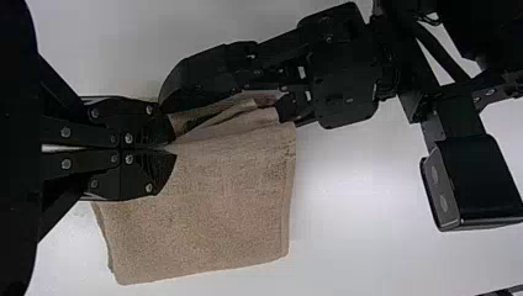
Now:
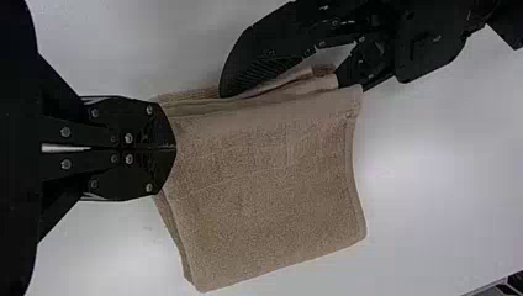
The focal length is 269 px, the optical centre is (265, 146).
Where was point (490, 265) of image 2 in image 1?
out of view
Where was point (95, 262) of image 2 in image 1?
hidden
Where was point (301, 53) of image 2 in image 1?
[228, 91]
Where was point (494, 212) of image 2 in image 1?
[412, 251]
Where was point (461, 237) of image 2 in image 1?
[380, 268]
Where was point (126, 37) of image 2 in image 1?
[81, 34]
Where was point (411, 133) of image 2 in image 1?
[345, 169]
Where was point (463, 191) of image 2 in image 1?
[386, 228]
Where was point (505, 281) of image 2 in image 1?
out of view
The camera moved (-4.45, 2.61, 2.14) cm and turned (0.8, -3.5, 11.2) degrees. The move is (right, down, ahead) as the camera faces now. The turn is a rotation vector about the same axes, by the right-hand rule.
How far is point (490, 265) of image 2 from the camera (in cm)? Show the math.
In image 1: out of view, so can't triangulate
Depth ≈ 44.2 cm
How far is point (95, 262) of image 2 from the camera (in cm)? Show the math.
In image 1: hidden, so can't triangulate
Depth ≈ 27.8 cm
